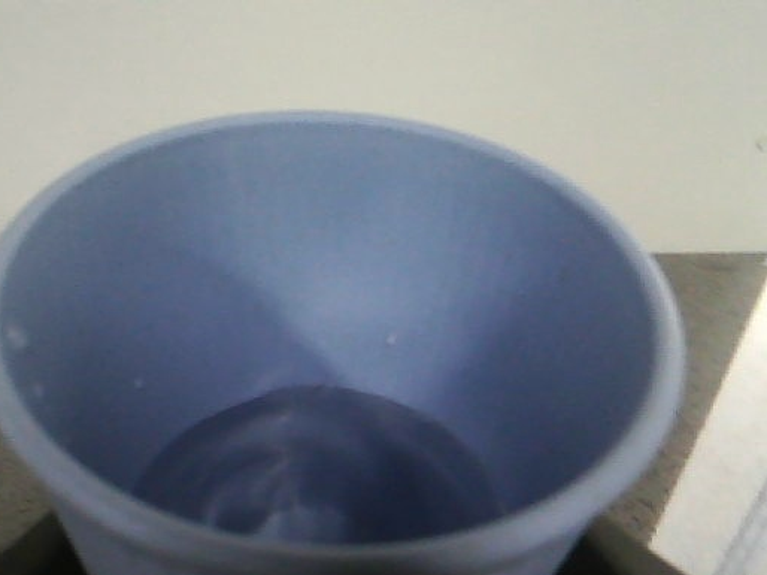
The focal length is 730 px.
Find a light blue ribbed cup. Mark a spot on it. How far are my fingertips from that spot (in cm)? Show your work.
Where the fingertips would meet: at (327, 542), depth ≈ 11.7 cm
Light blue ribbed cup: at (218, 262), depth ≈ 13.4 cm
Forward = object depth - fingertip depth = 13.4 - 11.7 = 1.7 cm
Right of the fingertips ≈ -1.9 cm
Down from the fingertips ≈ -4.6 cm
Straight-line distance = √(forward² + right² + down²) = √(1.7² + (-1.9)² + (-4.6)²) = 5.3 cm
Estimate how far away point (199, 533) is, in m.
0.067
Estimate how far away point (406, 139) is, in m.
0.117
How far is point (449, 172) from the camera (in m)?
0.115
